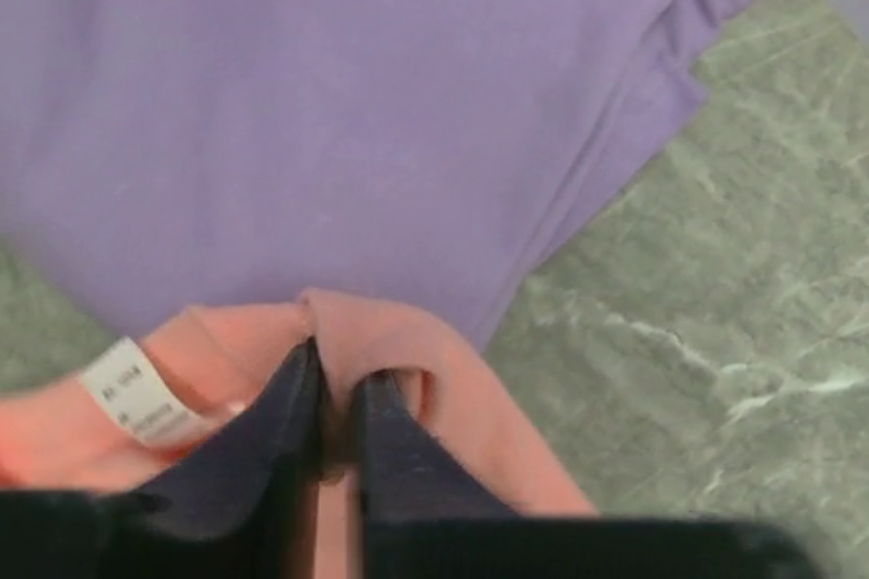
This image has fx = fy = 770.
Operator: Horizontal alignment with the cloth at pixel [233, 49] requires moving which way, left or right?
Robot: left
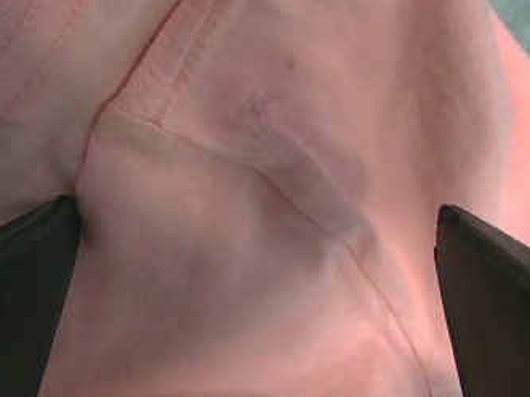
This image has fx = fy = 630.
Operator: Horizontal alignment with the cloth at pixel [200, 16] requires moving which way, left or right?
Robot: left
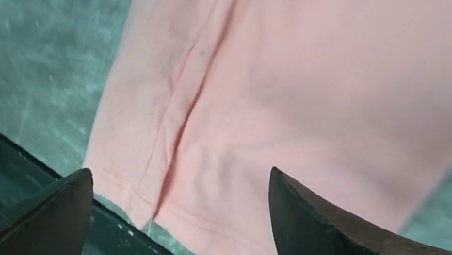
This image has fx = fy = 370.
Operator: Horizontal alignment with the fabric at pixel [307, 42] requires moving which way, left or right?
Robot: right
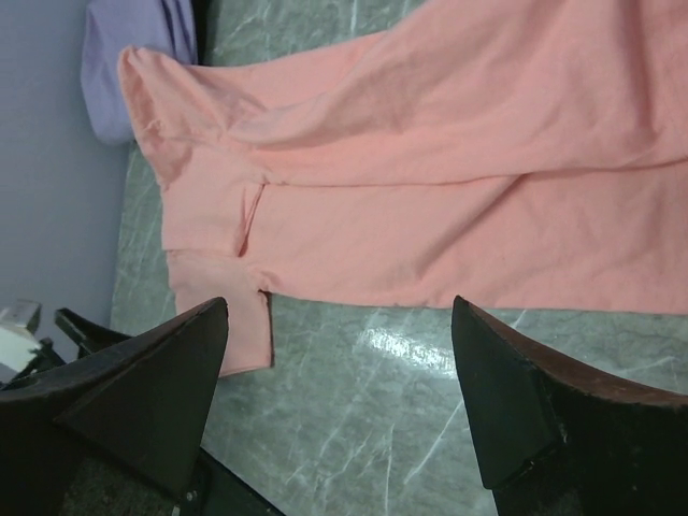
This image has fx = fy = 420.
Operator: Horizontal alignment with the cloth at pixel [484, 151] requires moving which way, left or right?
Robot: right
